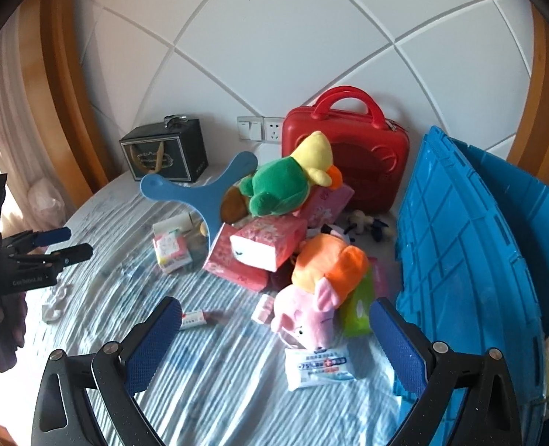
direct distance pixel column 321, row 191–the pink plush pig located at column 306, row 318 = 244 mm
the pink plush pig located at column 306, row 318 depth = 317 mm
straight-line distance pixel column 341, row 160 to pixel column 249, row 382 = 464 mm
measured depth of pixel column 341, row 160 = 465 mm
distance between pixel column 339, row 324 and pixel column 389, row 383 = 167 mm
farther from viewpoint pixel column 175, row 366 vs pixel column 321, row 191 = pixel column 321, row 191
pixel column 263, row 374 depth value = 305 mm
pixel column 389, row 383 depth from viewpoint = 300 mm
